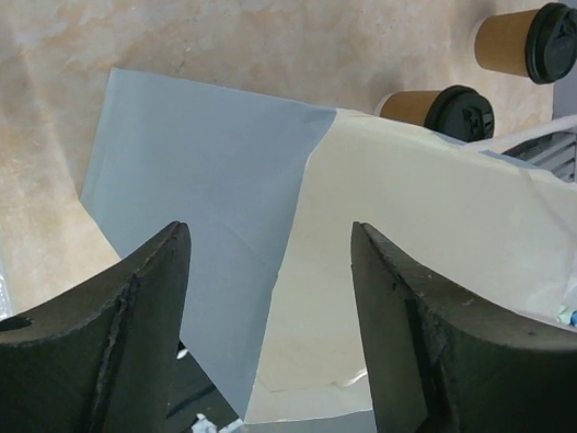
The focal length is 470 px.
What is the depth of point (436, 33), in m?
0.56
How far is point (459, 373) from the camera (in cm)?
6.1
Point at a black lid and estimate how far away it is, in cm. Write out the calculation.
Pixel: (553, 38)
Opposite edges: (550, 82), (556, 2)
Apparent size = sqrt((556 - 550)^2 + (82 - 2)^2) = 80 px
Real size: about 8.6 cm
Depth = focal length * real size / apparent size = 470 * 8.6 / 80 = 50.5 cm
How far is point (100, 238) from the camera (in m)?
0.39
